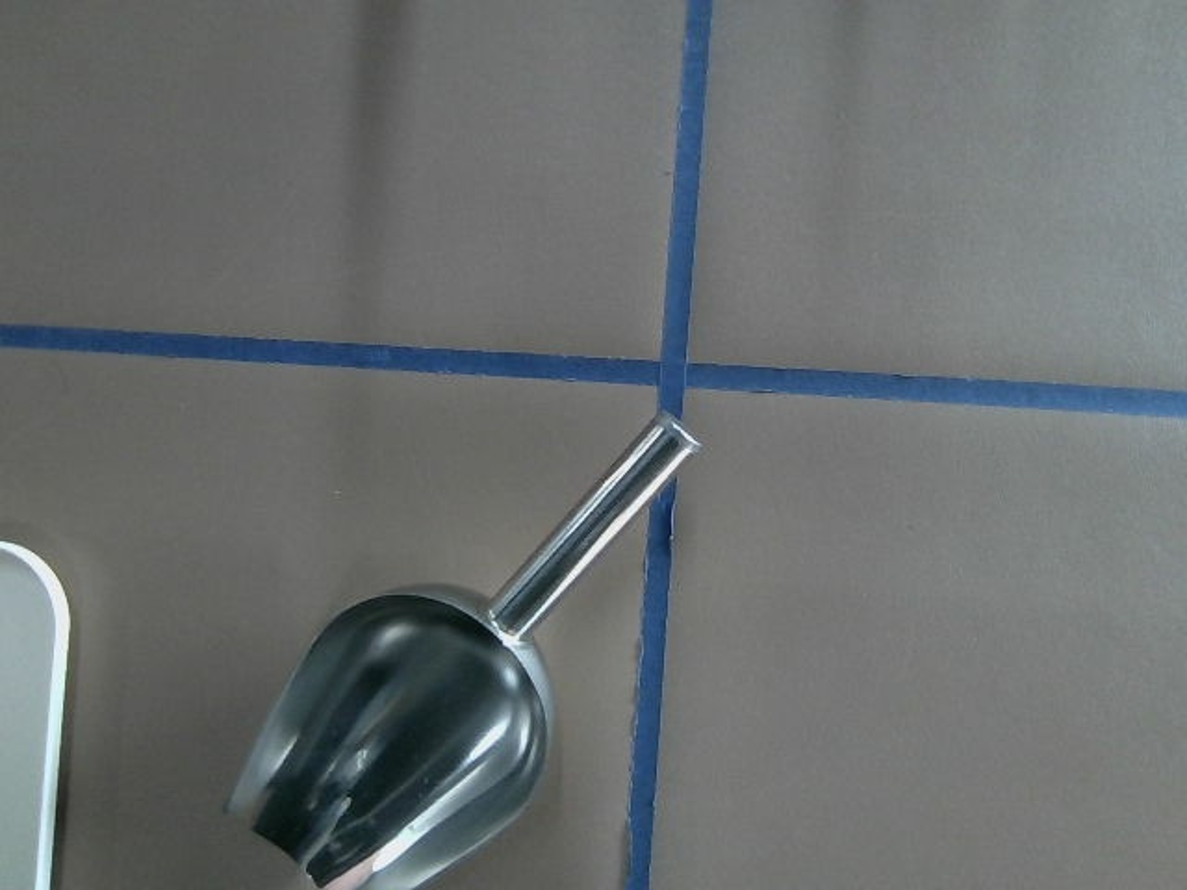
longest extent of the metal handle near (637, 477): 9.5 cm
